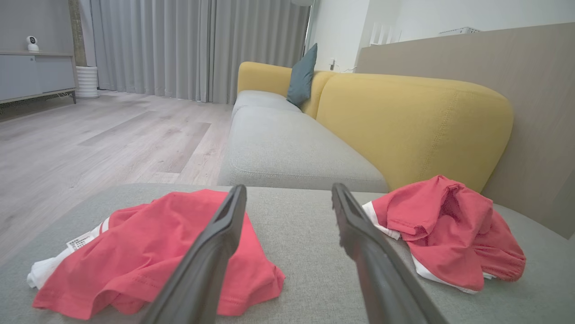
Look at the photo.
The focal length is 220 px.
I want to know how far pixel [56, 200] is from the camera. 87.1 cm
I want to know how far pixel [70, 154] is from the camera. 123.3 cm
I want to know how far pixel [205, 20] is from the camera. 302.7 cm
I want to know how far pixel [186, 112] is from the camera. 261.5 cm
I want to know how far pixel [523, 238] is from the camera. 43.7 cm
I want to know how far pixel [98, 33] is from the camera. 287.7 cm
